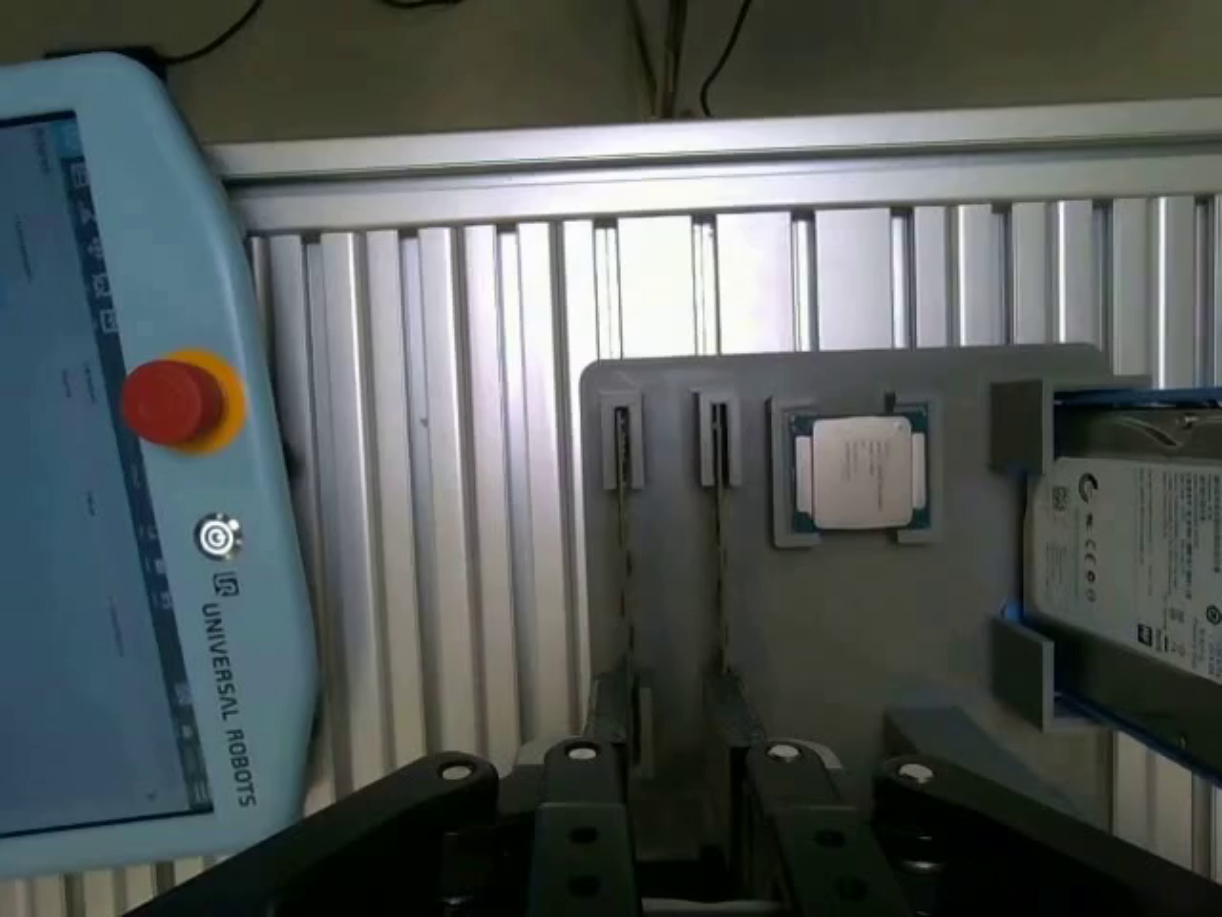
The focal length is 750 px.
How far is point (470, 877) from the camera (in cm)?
9.6
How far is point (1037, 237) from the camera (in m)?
0.300
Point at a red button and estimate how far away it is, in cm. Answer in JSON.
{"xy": [172, 400], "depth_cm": 24.9}
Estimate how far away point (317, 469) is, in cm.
31.3
